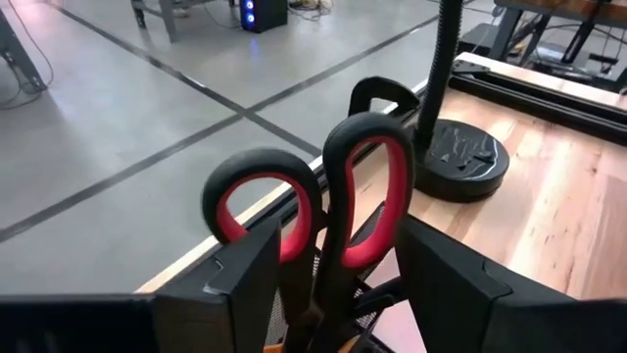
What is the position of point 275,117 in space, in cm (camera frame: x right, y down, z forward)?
(-26.1, -40.7, 209.2)

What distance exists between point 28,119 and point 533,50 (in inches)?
130.37

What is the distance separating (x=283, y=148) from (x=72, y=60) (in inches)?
83.36

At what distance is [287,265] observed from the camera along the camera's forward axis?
0.110 meters

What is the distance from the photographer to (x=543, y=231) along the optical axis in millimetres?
320

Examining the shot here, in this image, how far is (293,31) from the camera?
10.862 ft

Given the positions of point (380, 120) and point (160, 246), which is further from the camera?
point (160, 246)

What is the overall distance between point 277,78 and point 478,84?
2.153 metres

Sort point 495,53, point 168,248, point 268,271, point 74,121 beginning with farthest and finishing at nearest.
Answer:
point 74,121
point 495,53
point 168,248
point 268,271

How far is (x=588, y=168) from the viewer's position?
0.397 m

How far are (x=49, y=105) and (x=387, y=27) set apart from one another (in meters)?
3.170

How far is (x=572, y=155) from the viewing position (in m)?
0.418

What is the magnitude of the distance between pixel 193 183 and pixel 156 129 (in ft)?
1.950

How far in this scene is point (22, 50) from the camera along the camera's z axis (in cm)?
207.2

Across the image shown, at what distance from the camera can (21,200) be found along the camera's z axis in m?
1.468

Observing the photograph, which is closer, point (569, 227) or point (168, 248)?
point (569, 227)

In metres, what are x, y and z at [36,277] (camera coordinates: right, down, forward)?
(-1.046, 0.371, 1.179)

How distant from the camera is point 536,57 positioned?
219.5 cm

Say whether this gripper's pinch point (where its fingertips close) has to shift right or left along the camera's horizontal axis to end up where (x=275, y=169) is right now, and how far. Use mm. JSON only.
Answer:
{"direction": "left", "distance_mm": 22}

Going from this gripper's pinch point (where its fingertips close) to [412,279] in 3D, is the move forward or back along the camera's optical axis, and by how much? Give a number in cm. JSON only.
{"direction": "back", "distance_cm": 1.9}

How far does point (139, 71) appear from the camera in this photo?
250.5 centimetres

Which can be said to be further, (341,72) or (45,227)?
(341,72)

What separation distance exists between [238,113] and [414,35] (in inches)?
89.72

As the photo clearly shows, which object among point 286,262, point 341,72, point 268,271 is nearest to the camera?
point 268,271

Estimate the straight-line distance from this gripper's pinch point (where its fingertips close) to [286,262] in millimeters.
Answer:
22

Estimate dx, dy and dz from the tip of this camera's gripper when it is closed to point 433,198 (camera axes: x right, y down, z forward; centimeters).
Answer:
(12.0, 0.2, 23.9)

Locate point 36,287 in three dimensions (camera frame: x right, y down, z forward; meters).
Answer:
(-1.018, 0.397, 1.148)
